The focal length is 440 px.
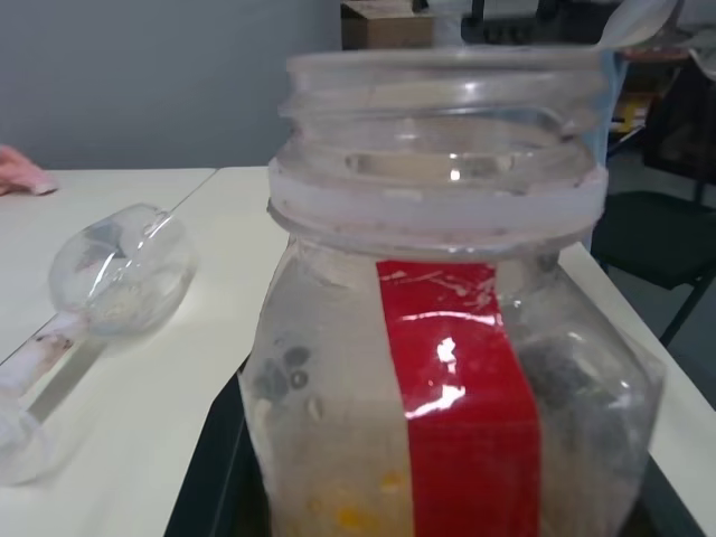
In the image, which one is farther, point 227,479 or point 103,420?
point 103,420

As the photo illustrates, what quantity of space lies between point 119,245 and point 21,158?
0.456 m

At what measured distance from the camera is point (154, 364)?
0.868 ft

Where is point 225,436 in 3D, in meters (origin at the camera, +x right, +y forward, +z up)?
(-0.019, 0.064, -0.024)

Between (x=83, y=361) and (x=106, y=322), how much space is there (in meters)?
0.027

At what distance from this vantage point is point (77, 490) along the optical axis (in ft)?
0.632

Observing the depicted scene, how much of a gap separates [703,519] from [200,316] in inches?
11.36

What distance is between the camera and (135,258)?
0.974 feet

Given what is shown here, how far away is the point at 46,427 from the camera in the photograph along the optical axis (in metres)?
0.224

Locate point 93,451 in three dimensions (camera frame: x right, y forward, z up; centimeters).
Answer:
(-12.7, 21.1, -8.7)

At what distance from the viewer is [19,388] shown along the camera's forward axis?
211 mm

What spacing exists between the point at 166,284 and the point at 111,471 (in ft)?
0.478

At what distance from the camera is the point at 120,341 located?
283 millimetres

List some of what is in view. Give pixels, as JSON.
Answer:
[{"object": "red label strip", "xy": [465, 392]}, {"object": "wine glass", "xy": [94, 295]}]

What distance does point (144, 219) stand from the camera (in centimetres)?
30.7

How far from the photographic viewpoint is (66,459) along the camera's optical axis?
0.679ft

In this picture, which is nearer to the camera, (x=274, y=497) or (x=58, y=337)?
(x=274, y=497)
